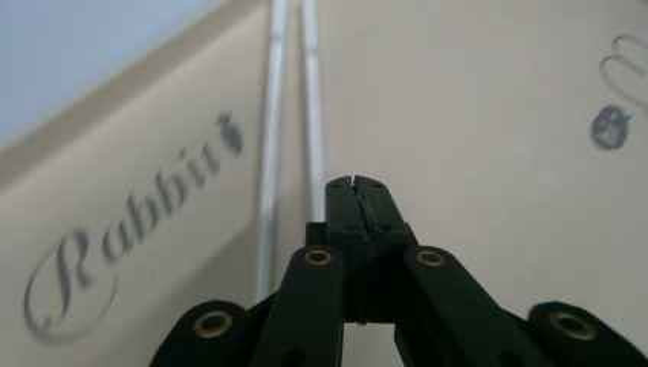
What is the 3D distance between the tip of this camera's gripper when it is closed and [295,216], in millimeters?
34

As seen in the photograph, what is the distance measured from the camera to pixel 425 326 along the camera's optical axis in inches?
2.44

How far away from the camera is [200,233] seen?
0.13 metres

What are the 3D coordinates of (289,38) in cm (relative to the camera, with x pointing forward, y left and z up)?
(16.9, 1.8, 7.4)

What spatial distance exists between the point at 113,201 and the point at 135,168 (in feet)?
0.05

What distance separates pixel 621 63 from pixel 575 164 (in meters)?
0.08

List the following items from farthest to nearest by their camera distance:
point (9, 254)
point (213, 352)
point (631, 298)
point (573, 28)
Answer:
point (573, 28)
point (631, 298)
point (9, 254)
point (213, 352)

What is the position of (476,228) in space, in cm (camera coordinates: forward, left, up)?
(14.7, -6.7, -2.0)

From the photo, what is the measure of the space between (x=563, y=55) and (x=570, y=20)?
3.0 centimetres

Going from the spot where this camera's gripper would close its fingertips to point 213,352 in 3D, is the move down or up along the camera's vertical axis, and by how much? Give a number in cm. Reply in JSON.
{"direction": "down", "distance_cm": 1.8}

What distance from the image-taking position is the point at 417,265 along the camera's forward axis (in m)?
0.07

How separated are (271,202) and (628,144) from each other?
0.19m

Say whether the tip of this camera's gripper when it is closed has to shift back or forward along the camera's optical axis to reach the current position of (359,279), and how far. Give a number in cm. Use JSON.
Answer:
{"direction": "back", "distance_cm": 3.5}

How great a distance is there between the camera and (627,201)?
16.1cm

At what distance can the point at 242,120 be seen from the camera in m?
0.15

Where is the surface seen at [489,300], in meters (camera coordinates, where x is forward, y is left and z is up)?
(0.059, -0.030, -0.021)

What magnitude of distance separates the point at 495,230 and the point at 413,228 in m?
0.04

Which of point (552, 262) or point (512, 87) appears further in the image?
point (512, 87)

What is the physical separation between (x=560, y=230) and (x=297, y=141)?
127 mm

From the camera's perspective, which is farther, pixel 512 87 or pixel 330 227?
pixel 512 87

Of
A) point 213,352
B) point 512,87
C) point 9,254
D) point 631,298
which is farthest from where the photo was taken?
point 512,87

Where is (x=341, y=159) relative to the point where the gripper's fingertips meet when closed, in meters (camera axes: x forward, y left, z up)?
(0.036, 0.002, 0.018)

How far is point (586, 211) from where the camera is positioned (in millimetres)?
156

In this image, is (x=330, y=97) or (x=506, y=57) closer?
(x=330, y=97)

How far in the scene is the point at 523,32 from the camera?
0.19 meters

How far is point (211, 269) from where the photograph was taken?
12.8cm

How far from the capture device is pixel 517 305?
0.14m
